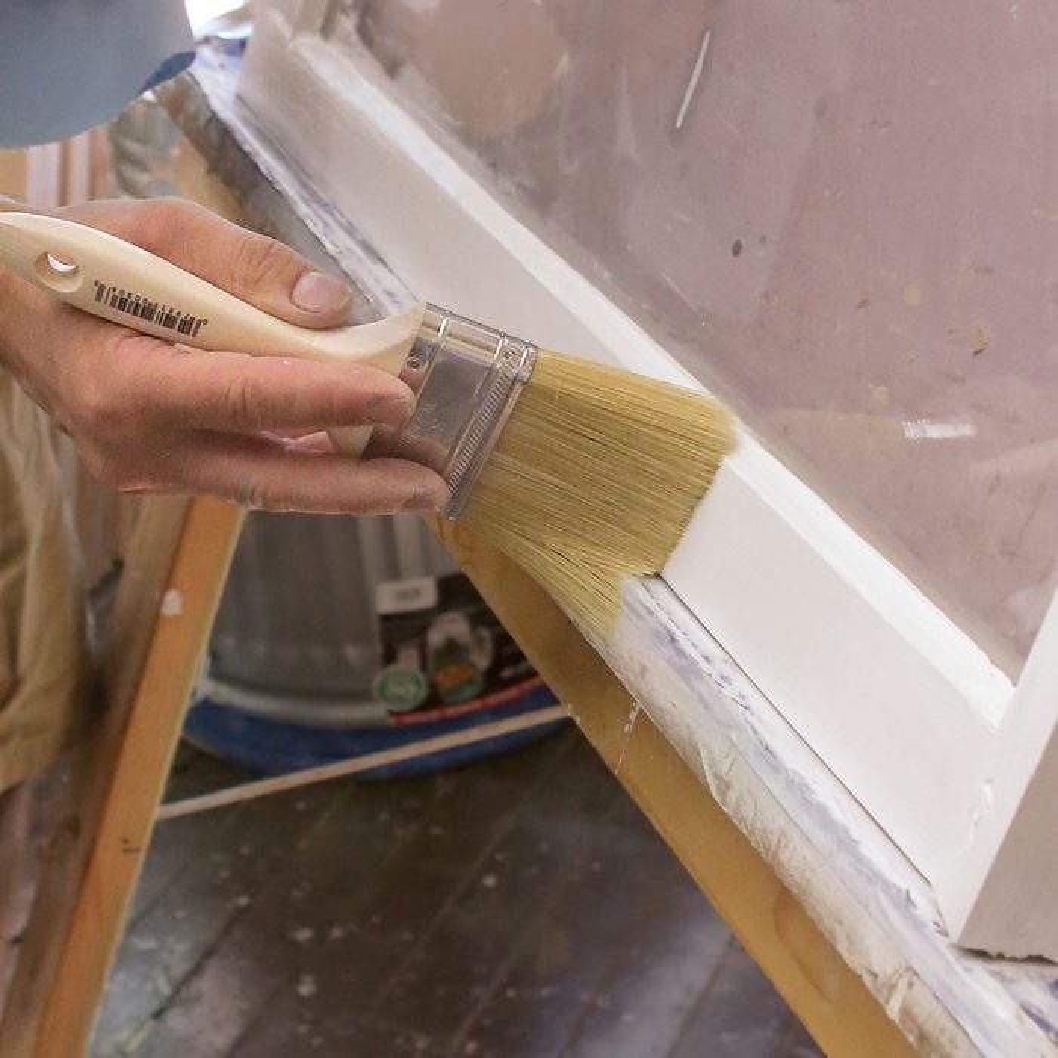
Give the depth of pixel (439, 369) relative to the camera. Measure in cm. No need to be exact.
57 cm
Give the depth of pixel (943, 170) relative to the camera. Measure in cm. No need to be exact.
48 cm
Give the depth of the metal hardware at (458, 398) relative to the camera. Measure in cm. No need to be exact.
57 cm
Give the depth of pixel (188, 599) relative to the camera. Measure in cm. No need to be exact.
81 cm
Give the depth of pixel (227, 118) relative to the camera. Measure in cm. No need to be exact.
83 cm
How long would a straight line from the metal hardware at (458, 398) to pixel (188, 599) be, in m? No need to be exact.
0.28 m
